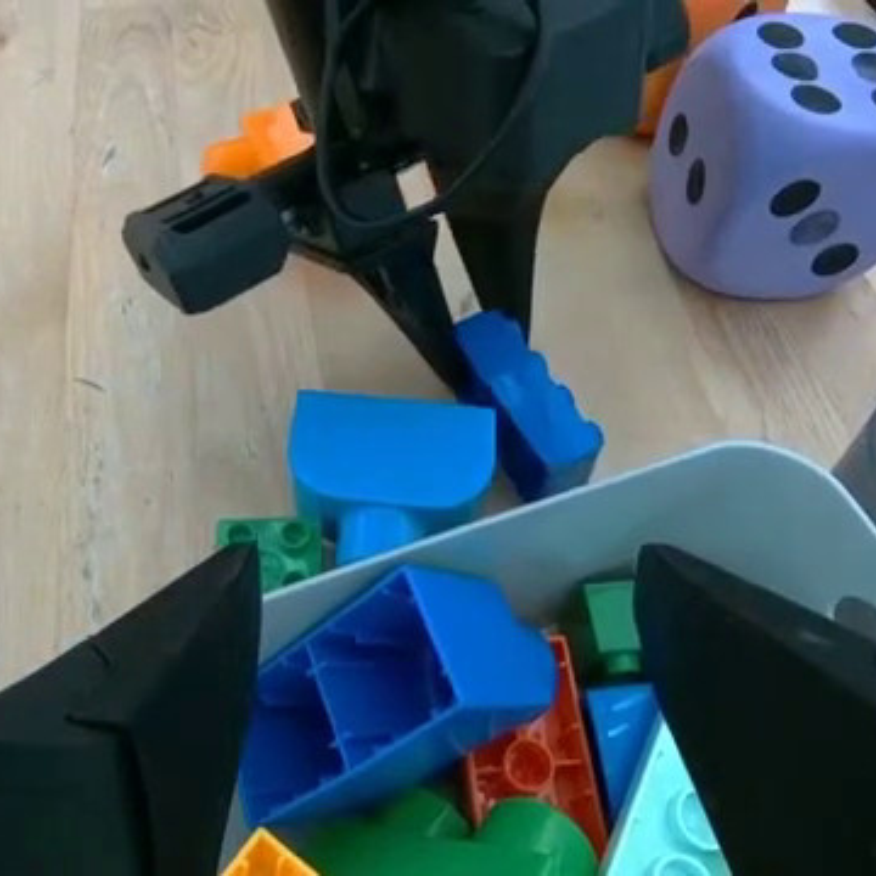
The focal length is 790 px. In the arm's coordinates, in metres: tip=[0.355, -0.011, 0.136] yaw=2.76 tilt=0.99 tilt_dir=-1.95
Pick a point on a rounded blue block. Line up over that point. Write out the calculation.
Rounded blue block: pixel (388, 451)
Where the gripper would land: (429, 714)
Offset right in the image ≈ -0.009 m
Offset up in the image ≈ 0.091 m
Image right, in the arm's axes = (cos(yaw), sin(yaw)) = (cos(2.76), sin(2.76)) = (-0.928, 0.372)
Image up, in the arm's axes = (-sin(yaw), cos(yaw)) = (-0.372, -0.928)
Move = offset right × image right + offset up × image up = -0.009 × (-0.928, 0.372) + 0.091 × (-0.372, -0.928) = (-0.026, -0.088) m
Goal = tip + move = (0.355, -0.011) + (-0.026, -0.088) = (0.329, -0.099) m
Length of the move = √((-0.026)² + (-0.088)²) = 0.092 m
Lined up before moving (within 0.02 m)? 0.092 ≥ 0.02, so no
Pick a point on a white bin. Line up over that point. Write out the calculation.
White bin: pixel (740, 509)
Where the gripper would land: (429, 714)
Offset right in the image ≈ 0.081 m
Offset up in the image ≈ 0.054 m
Image right, in the arm's axes = (cos(yaw), sin(yaw)) = (cos(2.76), sin(2.76)) = (-0.928, 0.372)
Image up, in the arm's axes = (-sin(yaw), cos(yaw)) = (-0.372, -0.928)
Move = offset right × image right + offset up × image up = 0.081 × (-0.928, 0.372) + 0.054 × (-0.372, -0.928) = (-0.095, -0.020) m
Goal = tip + move = (0.355, -0.011) + (-0.095, -0.020) = (0.260, -0.031) m
Length of the move = √((-0.095)² + (-0.020)²) = 0.097 m
Lined up before moving (within 0.02 m)? 0.097 ≥ 0.02, so no
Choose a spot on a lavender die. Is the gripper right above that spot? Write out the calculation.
Lavender die: pixel (804, 147)
Where the gripper would land: (429, 714)
Offset right in the image ≈ 0.128 m
Offset up in the image ≈ 0.182 m
Image right, in the arm's axes = (cos(yaw), sin(yaw)) = (cos(2.76), sin(2.76)) = (-0.928, 0.372)
Image up, in the arm's axes = (-sin(yaw), cos(yaw)) = (-0.372, -0.928)
Move = offset right × image right + offset up × image up = 0.128 × (-0.928, 0.372) + 0.182 × (-0.372, -0.928) = (-0.186, -0.121) m
Goal = tip + move = (0.355, -0.011) + (-0.186, -0.121) = (0.169, -0.132) m
Length of the move = √((-0.186)² + (-0.121)²) = 0.222 m
Lined up (within 0.02 m)? 0.222 ≥ 0.02, so no
